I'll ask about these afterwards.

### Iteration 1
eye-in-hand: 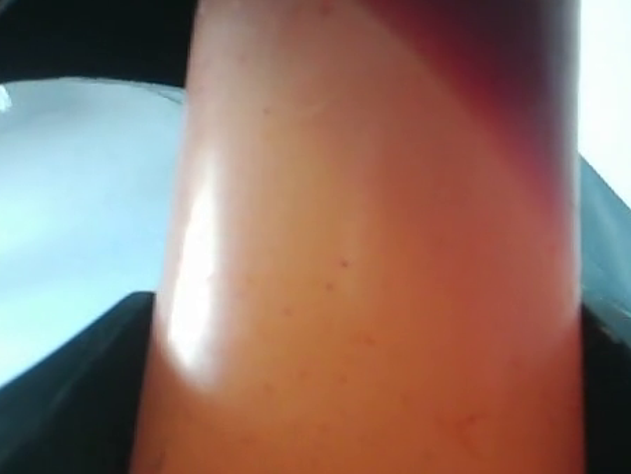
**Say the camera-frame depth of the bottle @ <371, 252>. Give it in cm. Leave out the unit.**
8.3

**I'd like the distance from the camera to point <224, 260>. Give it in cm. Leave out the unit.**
8.9

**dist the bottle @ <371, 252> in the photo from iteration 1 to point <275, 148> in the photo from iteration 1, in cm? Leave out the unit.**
1.9

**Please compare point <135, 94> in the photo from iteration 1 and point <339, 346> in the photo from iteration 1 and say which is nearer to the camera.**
point <339, 346> in the photo from iteration 1


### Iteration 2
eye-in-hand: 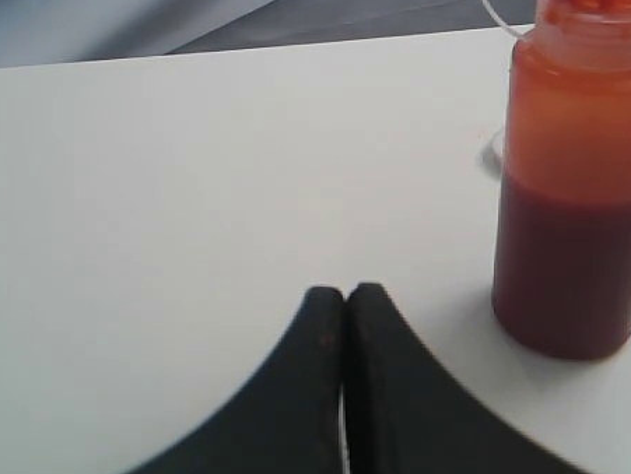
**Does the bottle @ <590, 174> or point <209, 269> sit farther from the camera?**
point <209, 269>

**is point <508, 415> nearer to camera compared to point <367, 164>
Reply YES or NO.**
YES.

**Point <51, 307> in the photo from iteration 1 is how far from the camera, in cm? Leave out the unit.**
89.6

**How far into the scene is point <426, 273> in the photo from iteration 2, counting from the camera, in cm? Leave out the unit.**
40.5

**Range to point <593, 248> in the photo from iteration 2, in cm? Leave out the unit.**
30.0

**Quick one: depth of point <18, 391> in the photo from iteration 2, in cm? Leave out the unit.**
36.7

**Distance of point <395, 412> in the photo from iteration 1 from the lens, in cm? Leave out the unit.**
8.1

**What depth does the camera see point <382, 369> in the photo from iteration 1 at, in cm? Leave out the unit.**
8.1

